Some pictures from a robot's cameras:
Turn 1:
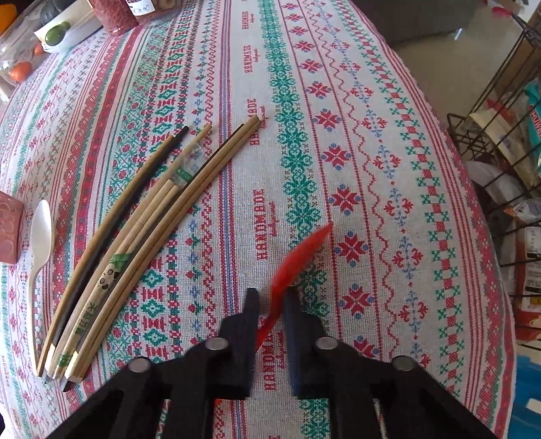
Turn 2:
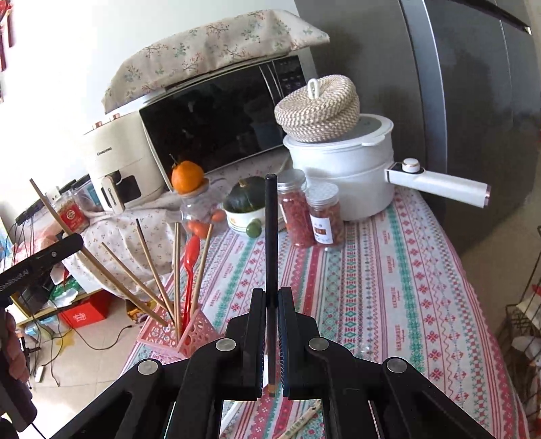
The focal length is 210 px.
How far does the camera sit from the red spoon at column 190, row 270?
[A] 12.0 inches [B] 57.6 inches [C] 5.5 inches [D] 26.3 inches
A

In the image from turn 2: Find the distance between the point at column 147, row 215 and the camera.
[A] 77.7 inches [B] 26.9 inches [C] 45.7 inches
B

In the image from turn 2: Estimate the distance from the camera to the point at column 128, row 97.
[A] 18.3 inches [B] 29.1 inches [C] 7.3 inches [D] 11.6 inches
A

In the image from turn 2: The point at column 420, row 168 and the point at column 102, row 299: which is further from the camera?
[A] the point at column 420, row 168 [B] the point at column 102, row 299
B

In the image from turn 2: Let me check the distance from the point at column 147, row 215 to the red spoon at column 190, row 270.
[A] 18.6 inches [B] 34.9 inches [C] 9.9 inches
A

